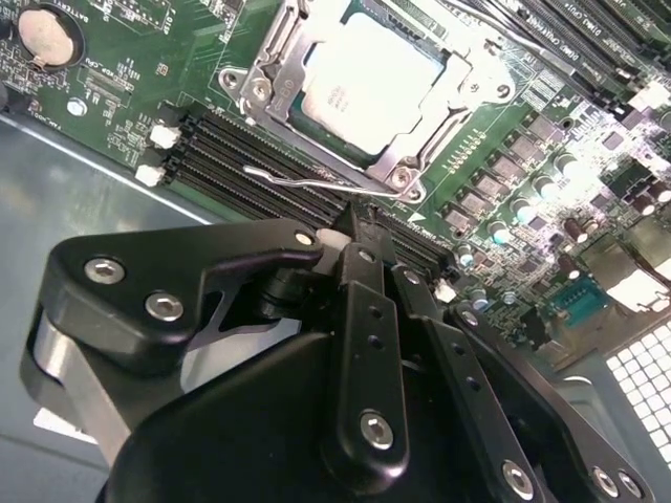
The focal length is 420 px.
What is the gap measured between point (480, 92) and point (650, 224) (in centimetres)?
10.5

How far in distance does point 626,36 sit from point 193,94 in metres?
0.166

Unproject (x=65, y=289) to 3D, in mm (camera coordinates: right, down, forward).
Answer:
(-42, 6, 64)

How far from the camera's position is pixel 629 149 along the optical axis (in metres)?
0.175

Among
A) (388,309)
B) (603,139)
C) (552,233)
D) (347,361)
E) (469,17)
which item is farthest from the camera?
(552,233)

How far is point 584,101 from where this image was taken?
16.5cm

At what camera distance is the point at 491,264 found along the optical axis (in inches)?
8.42

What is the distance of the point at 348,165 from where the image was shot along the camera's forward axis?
0.182 meters

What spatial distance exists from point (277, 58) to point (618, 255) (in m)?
0.172

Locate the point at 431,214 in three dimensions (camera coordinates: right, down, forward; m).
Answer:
(0.047, -0.017, 0.199)

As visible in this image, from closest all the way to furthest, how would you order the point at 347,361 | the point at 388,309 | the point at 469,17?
1. the point at 347,361
2. the point at 388,309
3. the point at 469,17

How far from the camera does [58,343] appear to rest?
0.069 metres

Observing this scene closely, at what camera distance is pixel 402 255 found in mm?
211

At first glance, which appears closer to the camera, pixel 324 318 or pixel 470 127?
pixel 324 318

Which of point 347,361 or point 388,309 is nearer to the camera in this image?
point 347,361

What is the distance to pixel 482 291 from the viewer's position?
0.224 metres

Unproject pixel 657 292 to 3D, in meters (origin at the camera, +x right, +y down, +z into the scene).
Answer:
(0.144, 0.019, 0.183)

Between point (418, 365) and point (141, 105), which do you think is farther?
point (141, 105)

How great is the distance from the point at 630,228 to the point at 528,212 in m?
0.055

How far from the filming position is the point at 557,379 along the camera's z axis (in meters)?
0.211

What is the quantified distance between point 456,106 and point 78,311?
0.151m

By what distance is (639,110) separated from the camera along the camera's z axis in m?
0.149

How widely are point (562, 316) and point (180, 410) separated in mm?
220
